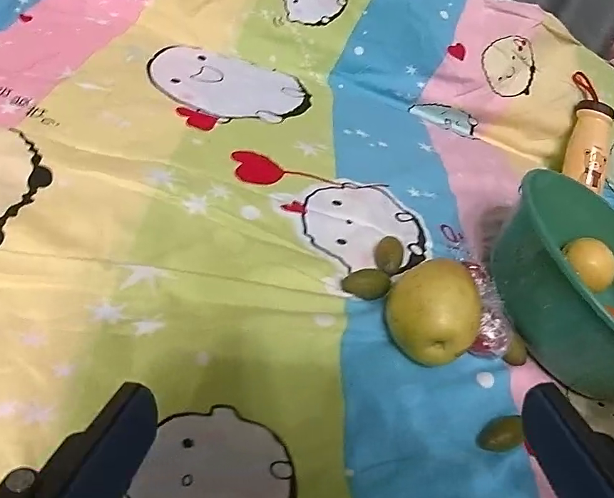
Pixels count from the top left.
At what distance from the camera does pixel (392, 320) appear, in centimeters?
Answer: approx. 23.5 cm
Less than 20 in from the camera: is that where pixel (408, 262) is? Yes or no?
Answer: yes
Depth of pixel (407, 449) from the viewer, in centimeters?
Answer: approx. 19.6 cm
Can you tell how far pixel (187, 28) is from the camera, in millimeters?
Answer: approx. 457 mm
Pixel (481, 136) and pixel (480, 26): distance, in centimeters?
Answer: approx. 16.3 cm
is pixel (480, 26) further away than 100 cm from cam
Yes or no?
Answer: no
